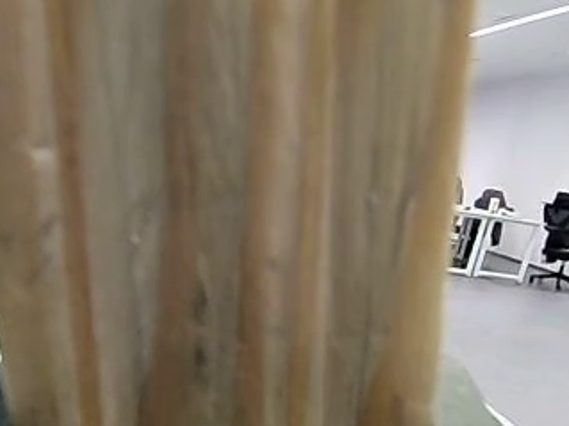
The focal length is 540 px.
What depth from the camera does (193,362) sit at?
0.055 m

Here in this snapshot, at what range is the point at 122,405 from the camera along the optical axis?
0.054 m

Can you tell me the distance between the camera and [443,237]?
58 mm

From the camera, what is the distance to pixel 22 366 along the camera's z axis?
0.173 feet

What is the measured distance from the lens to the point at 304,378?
5.6cm

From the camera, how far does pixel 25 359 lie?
5.3 centimetres

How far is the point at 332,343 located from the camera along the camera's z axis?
2.21 inches

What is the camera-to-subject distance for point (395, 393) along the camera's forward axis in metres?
0.057

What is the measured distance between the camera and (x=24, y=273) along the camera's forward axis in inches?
2.06
